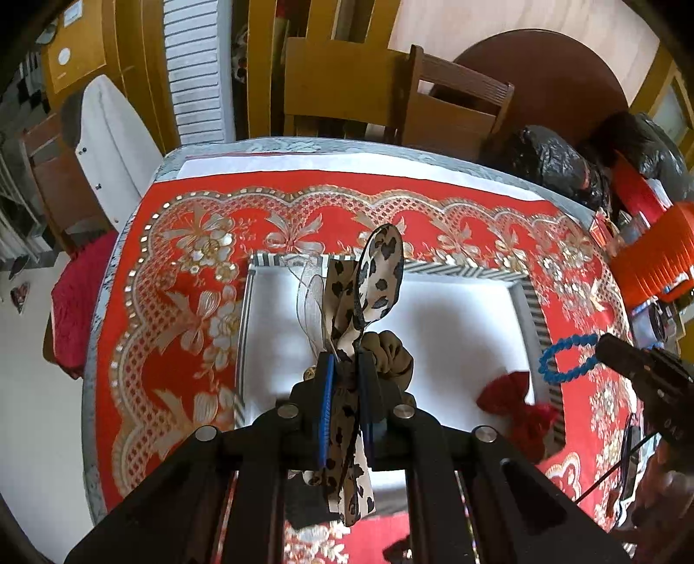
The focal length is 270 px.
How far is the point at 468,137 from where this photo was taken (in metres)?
0.73

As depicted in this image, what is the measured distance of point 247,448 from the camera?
2.38 inches

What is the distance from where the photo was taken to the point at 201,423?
0.19m

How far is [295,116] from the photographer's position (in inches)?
28.23

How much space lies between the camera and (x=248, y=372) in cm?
21.6

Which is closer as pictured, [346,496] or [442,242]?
[346,496]

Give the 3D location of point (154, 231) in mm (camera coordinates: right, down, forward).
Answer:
(-247, -76, 269)

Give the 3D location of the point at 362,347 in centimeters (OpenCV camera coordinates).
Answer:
(0.8, 3.0, 13.7)

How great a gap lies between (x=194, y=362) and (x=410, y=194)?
35.4 cm

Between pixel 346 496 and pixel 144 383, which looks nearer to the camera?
pixel 346 496

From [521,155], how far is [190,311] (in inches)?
36.18

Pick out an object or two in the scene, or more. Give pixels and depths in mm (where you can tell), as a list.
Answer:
- leopard-print hair bow (373, 282): 134 mm
- orange container (650, 260)

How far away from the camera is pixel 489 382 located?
0.25 metres

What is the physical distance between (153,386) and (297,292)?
0.578ft

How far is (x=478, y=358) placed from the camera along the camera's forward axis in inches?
10.23

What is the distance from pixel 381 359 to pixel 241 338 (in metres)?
0.12

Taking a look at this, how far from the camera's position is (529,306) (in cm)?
28.2

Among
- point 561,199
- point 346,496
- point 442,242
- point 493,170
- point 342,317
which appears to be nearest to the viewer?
point 346,496
